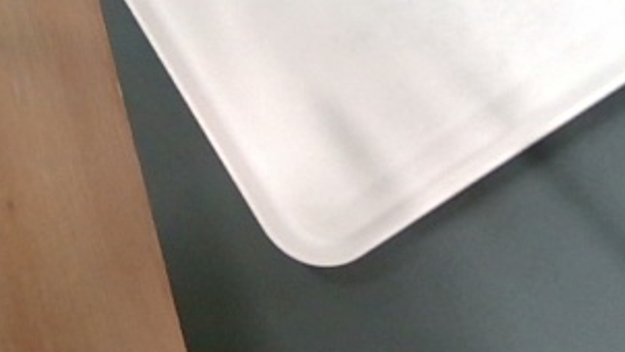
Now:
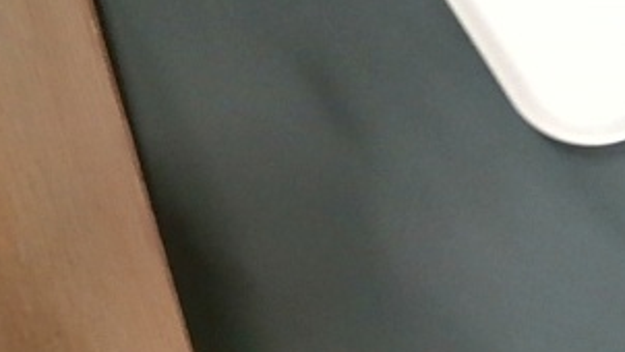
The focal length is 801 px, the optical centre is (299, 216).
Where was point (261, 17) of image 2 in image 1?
hidden
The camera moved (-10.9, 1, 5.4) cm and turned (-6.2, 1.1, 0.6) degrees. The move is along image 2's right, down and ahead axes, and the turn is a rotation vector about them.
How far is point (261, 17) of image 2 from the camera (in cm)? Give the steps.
Match in image 1: hidden, so can't triangulate
Depth by eye: about 36.5 cm
